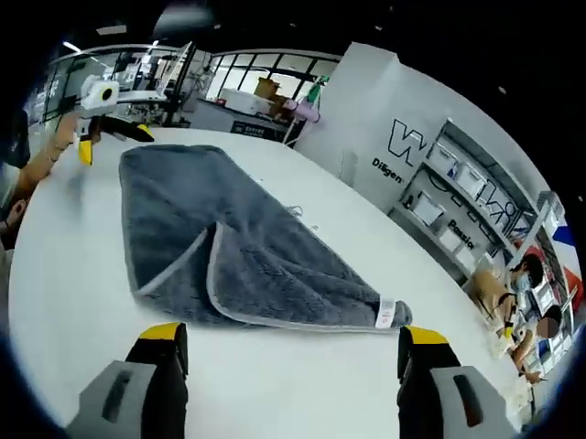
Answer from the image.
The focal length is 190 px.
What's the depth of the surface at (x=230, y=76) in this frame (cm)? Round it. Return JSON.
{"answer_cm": 338}
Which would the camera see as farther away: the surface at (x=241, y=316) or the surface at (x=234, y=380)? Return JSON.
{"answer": "surface at (x=241, y=316)"}
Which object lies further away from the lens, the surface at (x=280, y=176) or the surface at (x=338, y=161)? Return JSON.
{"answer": "surface at (x=338, y=161)"}
